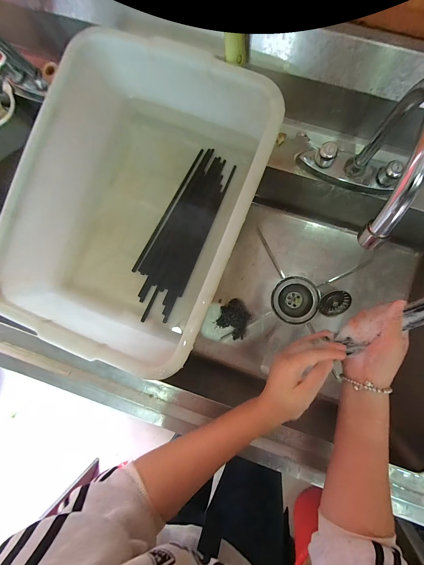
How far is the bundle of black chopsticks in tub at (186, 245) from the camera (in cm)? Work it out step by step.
Endpoints: (233, 166), (144, 322)
Real span ≈ 30.1 cm
Span in pixels = √((233 − 144)² + (322 − 166)²) = 180 px
Focal length ≈ 240 px
Distance from the camera = focal length × real span ÷ span in pixels = 240 × 30.1 ÷ 180 = 40.1 cm
